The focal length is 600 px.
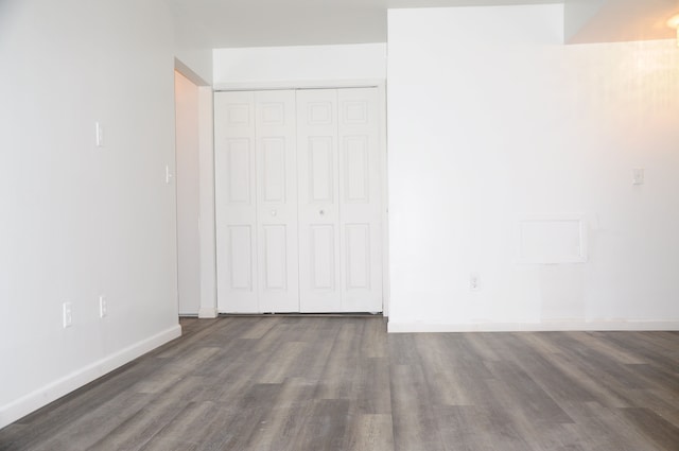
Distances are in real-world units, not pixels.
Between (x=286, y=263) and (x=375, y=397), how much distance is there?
9.48ft

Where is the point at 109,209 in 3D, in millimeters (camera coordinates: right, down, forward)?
(-1329, -92, 3494)

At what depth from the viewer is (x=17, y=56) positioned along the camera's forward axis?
2662 millimetres

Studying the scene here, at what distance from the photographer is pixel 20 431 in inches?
95.3

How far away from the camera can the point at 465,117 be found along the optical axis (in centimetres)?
466

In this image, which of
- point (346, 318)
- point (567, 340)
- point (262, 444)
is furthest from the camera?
point (346, 318)

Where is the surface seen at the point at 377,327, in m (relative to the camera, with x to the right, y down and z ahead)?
(0.31, 0.83, 4.91)

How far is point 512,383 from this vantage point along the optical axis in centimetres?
304

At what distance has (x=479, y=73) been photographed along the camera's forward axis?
466 centimetres

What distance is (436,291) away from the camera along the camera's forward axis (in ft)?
15.3

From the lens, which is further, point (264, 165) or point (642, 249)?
point (264, 165)

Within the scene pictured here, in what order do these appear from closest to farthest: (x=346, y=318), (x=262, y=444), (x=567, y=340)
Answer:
(x=262, y=444) < (x=567, y=340) < (x=346, y=318)

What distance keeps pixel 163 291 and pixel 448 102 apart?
2.55m

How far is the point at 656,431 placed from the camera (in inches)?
90.9

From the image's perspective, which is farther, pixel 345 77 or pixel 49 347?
pixel 345 77

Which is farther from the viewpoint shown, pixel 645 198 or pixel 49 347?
pixel 645 198

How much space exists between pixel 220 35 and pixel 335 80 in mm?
1091

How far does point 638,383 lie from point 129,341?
9.39 ft

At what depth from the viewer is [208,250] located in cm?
561

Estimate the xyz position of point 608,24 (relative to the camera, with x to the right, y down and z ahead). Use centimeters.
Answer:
(184, -137, 413)

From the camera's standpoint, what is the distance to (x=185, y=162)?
566 cm

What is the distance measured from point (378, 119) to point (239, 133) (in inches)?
51.4

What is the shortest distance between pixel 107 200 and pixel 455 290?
2603 millimetres
